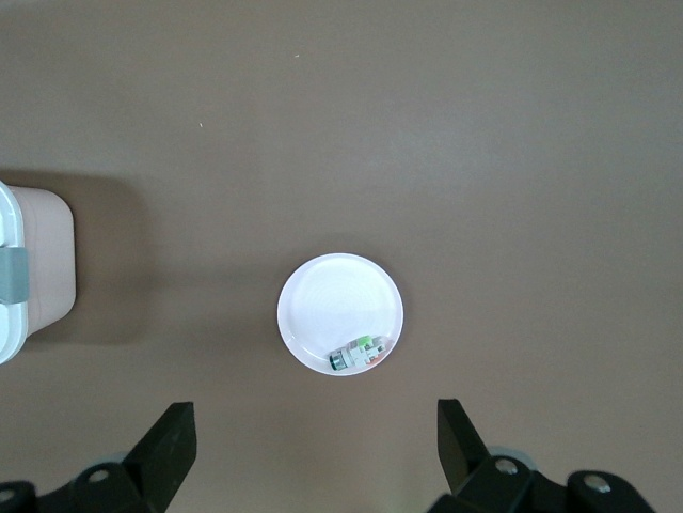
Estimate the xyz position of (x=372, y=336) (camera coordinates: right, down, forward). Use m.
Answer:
(0.044, 0.117, 0.620)

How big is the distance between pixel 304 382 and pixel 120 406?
29.9 centimetres

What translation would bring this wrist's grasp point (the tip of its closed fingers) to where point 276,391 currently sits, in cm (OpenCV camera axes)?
(-9.3, 14.8, 47.7)

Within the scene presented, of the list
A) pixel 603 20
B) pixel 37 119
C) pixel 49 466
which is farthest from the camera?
pixel 49 466

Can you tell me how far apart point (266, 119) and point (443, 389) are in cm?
48.1

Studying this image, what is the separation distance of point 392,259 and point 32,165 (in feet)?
1.80

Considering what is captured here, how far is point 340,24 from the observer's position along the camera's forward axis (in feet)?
1.86

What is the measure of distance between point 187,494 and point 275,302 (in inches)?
14.01

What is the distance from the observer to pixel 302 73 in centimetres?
57.7

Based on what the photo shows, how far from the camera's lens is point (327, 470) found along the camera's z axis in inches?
25.87

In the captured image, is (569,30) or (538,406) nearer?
(569,30)

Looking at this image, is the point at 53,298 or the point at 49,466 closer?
the point at 53,298

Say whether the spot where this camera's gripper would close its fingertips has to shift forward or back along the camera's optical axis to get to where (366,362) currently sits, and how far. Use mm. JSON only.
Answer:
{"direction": "forward", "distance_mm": 432}

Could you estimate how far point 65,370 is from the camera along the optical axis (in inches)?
25.38

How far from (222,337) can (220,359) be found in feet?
0.12

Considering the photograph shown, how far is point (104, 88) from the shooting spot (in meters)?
0.59

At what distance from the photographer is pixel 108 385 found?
0.65 m

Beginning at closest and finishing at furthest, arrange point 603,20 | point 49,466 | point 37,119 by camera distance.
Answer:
1. point 603,20
2. point 37,119
3. point 49,466

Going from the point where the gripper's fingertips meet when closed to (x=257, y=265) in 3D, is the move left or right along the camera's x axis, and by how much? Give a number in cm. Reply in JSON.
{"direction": "left", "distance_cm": 11.7}

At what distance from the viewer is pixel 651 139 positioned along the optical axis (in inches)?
22.73

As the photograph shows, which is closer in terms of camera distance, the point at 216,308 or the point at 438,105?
the point at 438,105

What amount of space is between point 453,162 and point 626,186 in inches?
9.95

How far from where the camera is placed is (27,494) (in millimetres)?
97

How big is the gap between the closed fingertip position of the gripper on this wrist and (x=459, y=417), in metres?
0.06

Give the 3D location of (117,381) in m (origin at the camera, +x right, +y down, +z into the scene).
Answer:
(-0.355, 0.193, 0.645)

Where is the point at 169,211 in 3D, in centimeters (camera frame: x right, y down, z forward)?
(-25.8, -6.9, 60.7)

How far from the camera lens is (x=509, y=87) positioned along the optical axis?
0.57m
